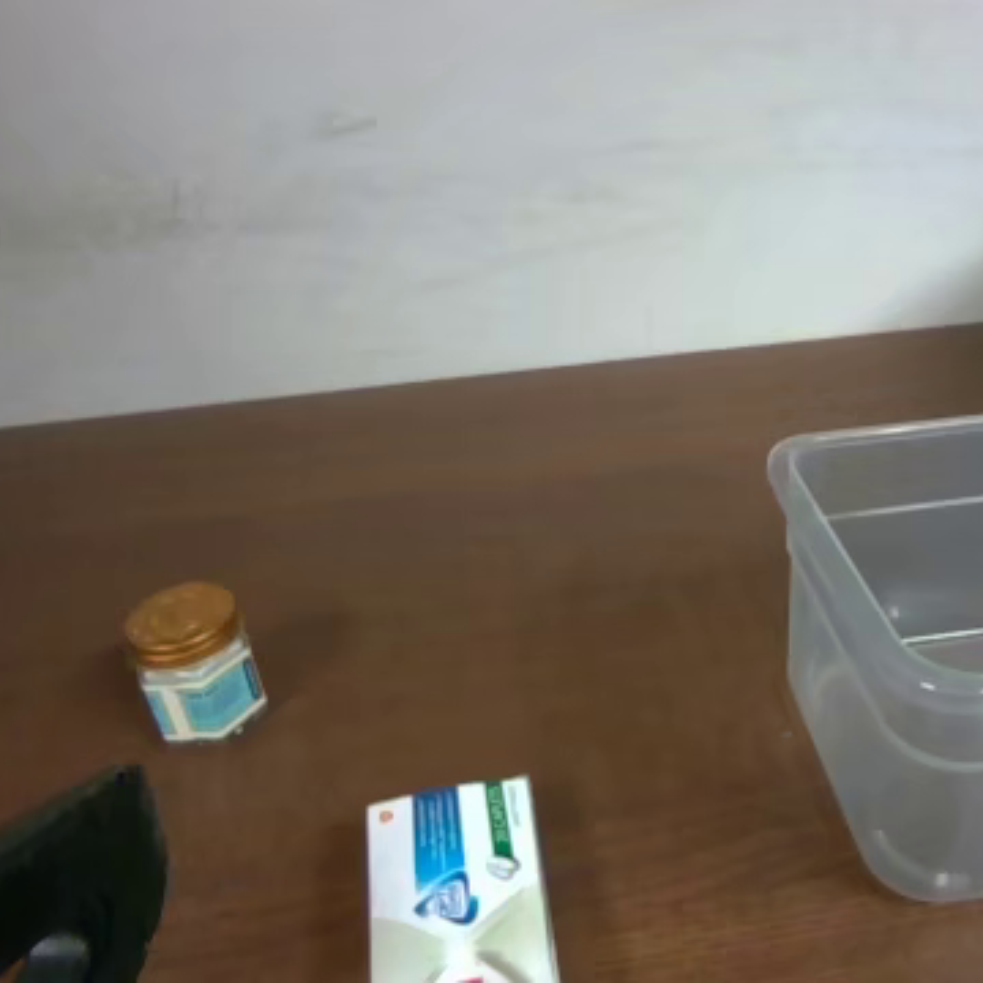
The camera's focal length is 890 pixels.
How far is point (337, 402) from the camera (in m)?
0.602
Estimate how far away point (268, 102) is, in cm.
53.3
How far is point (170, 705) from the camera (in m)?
0.325
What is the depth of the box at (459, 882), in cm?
25.4
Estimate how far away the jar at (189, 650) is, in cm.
33.8
